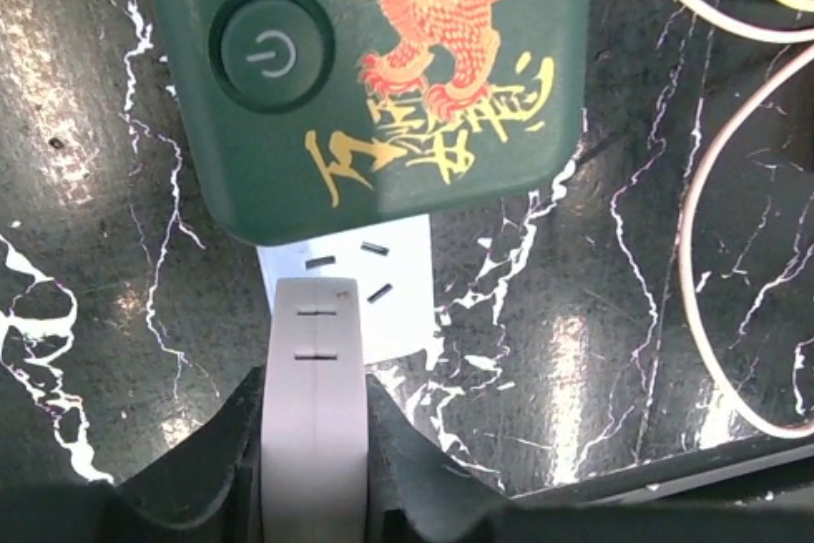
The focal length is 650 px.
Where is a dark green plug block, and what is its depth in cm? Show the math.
Location: (377, 48)
Endpoints: (171, 68), (582, 68)
Size in the image = 582 − 171 = 411 px
True size ≈ 5.5 cm
Distance from the camera = focal length × true size ÷ size in the image = 650 × 5.5 ÷ 411 = 8.7 cm
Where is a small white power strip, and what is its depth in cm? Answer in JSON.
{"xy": [381, 256], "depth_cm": 16.7}
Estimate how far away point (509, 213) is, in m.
0.198
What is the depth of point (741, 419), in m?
0.272
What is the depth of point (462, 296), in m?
0.212
